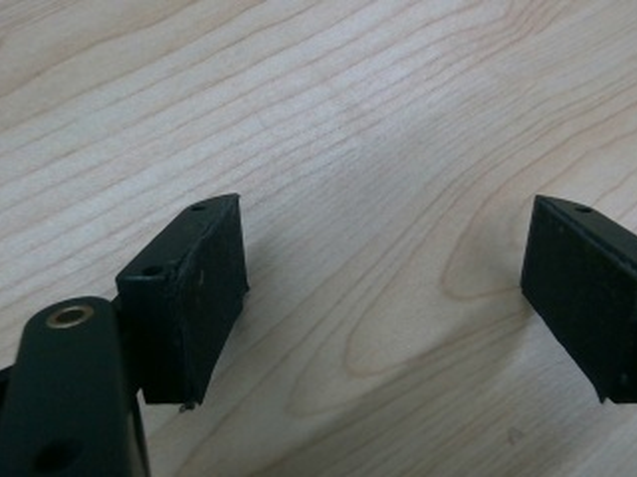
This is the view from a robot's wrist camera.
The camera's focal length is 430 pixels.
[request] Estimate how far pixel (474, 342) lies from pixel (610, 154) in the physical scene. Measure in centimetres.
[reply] ~7 cm
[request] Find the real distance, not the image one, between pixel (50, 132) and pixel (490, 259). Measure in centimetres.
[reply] ~12 cm
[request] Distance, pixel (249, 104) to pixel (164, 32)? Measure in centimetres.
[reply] ~4 cm
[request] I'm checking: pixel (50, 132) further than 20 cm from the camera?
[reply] no
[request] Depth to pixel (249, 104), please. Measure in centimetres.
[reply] ~12 cm
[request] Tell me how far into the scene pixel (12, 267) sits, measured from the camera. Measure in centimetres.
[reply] ~11 cm
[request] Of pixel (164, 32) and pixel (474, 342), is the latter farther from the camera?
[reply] no
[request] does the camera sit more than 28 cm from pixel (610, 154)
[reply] no
